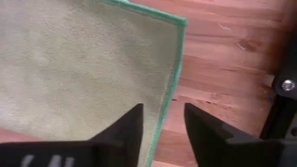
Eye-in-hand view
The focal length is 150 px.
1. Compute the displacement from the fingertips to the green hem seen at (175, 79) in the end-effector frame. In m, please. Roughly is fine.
right 0.02 m / up 0.00 m / forward 0.06 m
